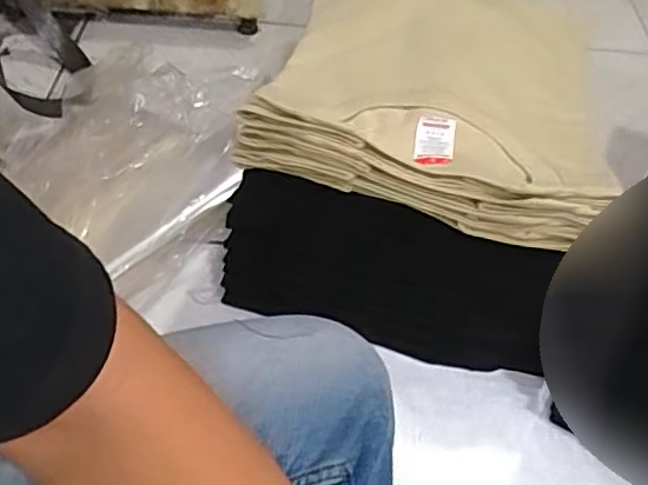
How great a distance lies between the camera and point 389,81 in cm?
56.8

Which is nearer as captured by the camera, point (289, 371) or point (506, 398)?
point (289, 371)

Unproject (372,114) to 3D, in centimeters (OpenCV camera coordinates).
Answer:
(3.9, -10.3, 53.9)

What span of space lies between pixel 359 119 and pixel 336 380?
0.22 m

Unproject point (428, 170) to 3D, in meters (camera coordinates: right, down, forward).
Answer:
(0.077, -0.053, 0.493)

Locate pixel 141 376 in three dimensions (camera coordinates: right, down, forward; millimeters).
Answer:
(-79, 58, 297)

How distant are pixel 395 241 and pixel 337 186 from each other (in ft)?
0.20

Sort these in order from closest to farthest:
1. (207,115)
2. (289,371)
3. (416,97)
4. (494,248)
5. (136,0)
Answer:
(289,371) < (494,248) < (416,97) < (207,115) < (136,0)

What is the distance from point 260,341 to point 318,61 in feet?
0.93

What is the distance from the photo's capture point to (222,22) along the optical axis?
2.918 ft

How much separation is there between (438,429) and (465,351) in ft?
0.23

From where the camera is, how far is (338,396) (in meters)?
0.42

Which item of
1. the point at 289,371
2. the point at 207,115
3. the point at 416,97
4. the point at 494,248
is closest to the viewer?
the point at 289,371

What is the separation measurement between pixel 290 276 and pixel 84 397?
0.28 meters

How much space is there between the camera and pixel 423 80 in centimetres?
55.4

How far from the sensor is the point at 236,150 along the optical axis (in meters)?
0.51

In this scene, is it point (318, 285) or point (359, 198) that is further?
point (318, 285)

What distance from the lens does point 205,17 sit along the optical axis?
0.86 meters

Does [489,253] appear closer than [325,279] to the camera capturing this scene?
Yes

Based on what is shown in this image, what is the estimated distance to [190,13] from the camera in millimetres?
863

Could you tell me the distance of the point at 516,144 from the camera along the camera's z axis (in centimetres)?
52.7

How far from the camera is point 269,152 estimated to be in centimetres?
49.7

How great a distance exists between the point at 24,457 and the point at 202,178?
15.41 inches
